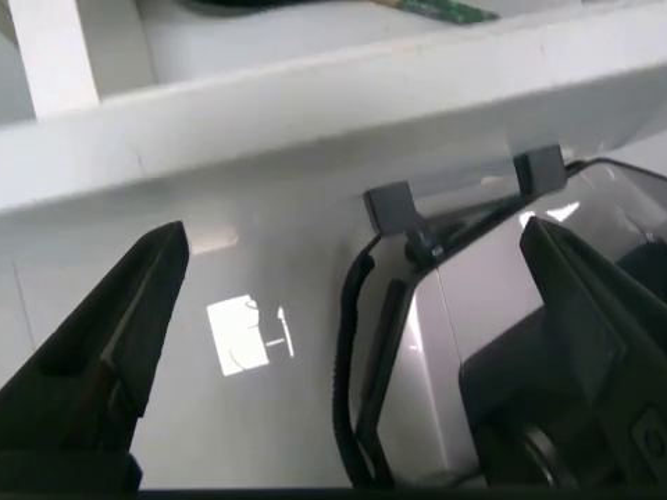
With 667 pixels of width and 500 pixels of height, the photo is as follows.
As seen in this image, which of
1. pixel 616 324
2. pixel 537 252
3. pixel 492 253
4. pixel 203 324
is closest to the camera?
pixel 616 324

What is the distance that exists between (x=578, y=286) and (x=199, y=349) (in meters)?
0.634

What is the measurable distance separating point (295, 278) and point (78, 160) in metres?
0.567

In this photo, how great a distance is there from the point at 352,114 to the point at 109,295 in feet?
0.276

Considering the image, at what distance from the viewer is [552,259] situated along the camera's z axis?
113 mm

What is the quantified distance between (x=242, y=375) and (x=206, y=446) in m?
0.124

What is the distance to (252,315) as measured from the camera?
0.671 meters

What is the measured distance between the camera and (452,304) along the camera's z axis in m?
0.424

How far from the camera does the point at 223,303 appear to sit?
66.2 centimetres

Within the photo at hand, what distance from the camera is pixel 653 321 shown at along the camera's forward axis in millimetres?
91

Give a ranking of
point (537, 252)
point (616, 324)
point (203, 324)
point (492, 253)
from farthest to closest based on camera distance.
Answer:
point (203, 324), point (492, 253), point (537, 252), point (616, 324)

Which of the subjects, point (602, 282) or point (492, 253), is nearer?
point (602, 282)

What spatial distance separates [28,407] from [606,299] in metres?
0.109

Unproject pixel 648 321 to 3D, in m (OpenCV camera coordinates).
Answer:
(0.063, 0.014, 0.092)

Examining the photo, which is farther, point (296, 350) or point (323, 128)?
point (296, 350)

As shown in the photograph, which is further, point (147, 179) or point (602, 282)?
point (147, 179)

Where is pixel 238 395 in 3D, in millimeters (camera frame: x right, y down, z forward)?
(-143, 215, 666)

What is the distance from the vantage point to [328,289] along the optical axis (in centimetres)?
67.6

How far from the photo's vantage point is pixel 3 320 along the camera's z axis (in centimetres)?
62.0

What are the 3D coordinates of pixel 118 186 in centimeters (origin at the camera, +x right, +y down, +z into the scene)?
(-6.3, -1.8, 13.0)

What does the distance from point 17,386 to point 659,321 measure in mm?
118

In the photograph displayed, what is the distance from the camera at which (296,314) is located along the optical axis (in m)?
0.683

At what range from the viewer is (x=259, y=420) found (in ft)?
2.221
